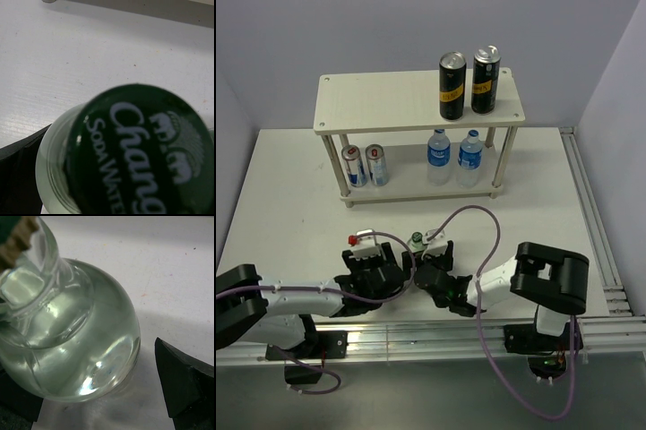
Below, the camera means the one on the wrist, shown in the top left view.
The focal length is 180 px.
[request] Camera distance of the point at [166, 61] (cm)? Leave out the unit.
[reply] 24.3
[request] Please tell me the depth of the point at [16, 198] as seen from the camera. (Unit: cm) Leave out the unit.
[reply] 8.0
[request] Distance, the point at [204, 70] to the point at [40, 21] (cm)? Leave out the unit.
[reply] 23.8
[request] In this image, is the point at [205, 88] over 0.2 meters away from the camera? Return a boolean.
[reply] true
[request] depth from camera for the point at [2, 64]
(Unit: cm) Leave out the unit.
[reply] 20.6
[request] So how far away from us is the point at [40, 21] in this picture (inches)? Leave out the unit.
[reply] 9.2
